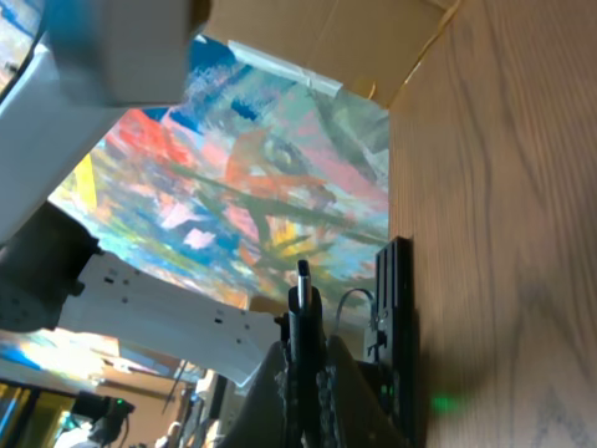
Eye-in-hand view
(1) Is point [152, 67] more remote from the camera than point [384, 222]?
Solution: No
(2) Is point [464, 173] more remote from the camera than point [564, 354]?
Solution: Yes
(3) Is point [228, 137] more remote from the camera than point [591, 100]?
Solution: Yes
(4) Estimate the true distance between point [228, 137] and point [304, 163].
Solution: Just about 19.6 cm.
(5) From the camera, how far is point [304, 163]?
Solution: Depth: 100.9 cm.
(6) Please compute the straight-line distance between point [591, 100] and point [564, 354].
Solution: They're about 20.8 cm apart.
